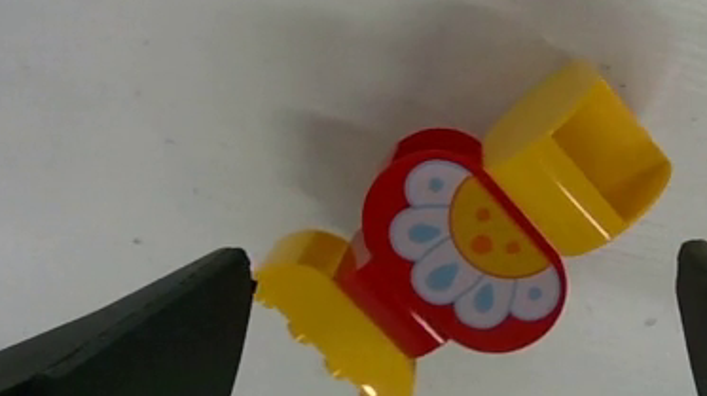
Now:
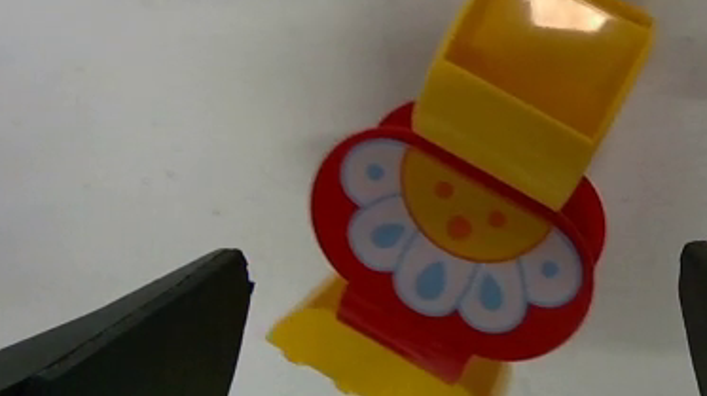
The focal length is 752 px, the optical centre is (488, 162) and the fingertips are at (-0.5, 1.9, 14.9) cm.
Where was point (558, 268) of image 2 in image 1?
[541, 294]
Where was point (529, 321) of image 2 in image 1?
[504, 326]
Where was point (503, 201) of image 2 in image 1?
[524, 237]
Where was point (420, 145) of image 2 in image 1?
[481, 177]
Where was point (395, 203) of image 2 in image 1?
[440, 212]
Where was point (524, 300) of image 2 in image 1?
[507, 310]
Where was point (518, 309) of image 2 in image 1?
[500, 315]
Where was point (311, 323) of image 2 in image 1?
[299, 278]
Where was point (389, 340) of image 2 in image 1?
[378, 310]
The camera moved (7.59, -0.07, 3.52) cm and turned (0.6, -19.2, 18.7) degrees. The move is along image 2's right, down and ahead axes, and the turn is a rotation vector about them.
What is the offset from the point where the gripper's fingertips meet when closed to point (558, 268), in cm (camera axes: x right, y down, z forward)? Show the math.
Match in image 1: (541, 294)
Lens distortion: small
With the camera's turn undone = (541, 294) rotated by (-0.6, 19.2, -18.7) degrees = (853, 245)
Parallax in x = 853 - 558 = 295 px
Pixels from centre = 853 - 488 = 365 px
Depth = (focal length * move right - pixels from centre * move ahead) / parallax = (752 * 7.59 - 365 * 3.52) / 295 = (5707.68 - 1284.8) / 295 = 4422.88 / 295 = 15.0 cm
Right of the camera = (x - centre x) * depth / focal length = (558 - 488) * 15.0 / 752 = 1.4 cm
Down from the camera = (y - centre y) * depth / focal length = (268 - 162) * 15.0 / 752 = 2.1 cm
From the fingertips = (right, down, depth) - fingertips = (1.4, 2.1, 15.0) - (-0.5, 1.9, 14.9) = (1.9, 0.2, 0.1) cm
Between the fingers? yes
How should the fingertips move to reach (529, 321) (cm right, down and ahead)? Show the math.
Match in image 1: (504, 326)
Lens distortion: small
With the camera's turn undone = (504, 326) rotated by (-0.6, 19.2, -18.7) degrees = (823, 289)
Parallax in x = 823 - 529 = 294 px
Pixels from centre = 823 - 488 = 335 px
Depth = (focal length * move right - pixels from centre * move ahead) / parallax = (752 * 7.59 - 335 * 3.52) / 294 = (5707.68 - 1179.2) / 294 = 4528.48 / 294 = 15.4 cm
Right of the camera = (x - centre x) * depth / focal length = (529 - 488) * 15.4 / 752 = 0.8 cm
Down from the camera = (y - centre y) * depth / focal length = (321 - 162) * 15.4 / 752 = 3.3 cm
From the fingertips = (right, down, depth) - fingertips = (0.8, 3.3, 15.4) - (-0.5, 1.9, 14.9) = (1.3, 1.4, 0.5) cm
Between the fingers? maybe
